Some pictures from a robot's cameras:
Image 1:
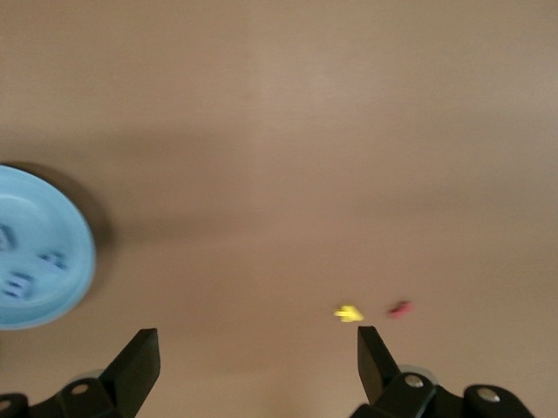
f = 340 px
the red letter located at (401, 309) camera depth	20.6 in.
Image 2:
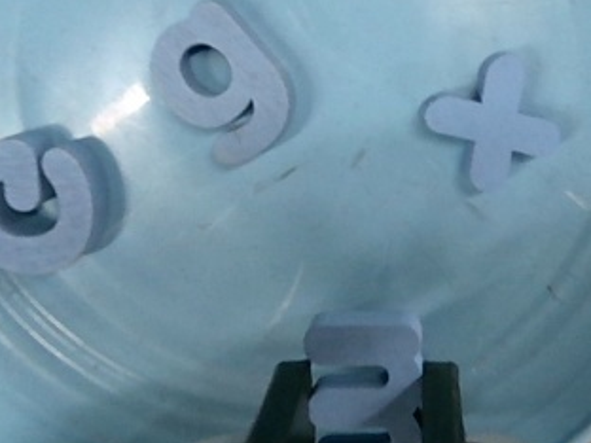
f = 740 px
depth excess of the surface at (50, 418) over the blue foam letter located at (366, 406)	1.3 in.
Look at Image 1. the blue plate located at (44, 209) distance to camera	15.4 in.
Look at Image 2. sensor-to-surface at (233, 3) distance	6.4 in.
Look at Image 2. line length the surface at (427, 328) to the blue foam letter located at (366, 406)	1.2 in.
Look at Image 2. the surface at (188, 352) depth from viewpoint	7.3 in.
